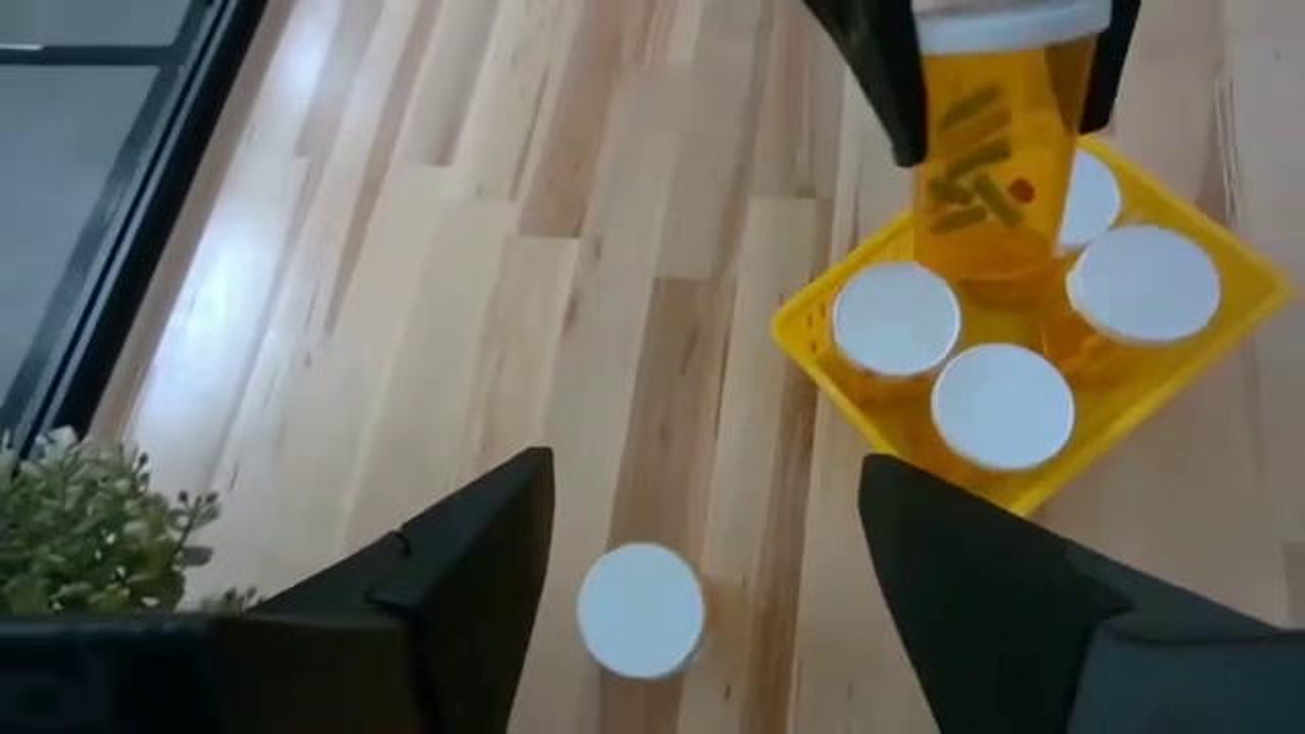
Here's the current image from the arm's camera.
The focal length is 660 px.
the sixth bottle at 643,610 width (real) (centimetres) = 5
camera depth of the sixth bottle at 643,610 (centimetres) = 23
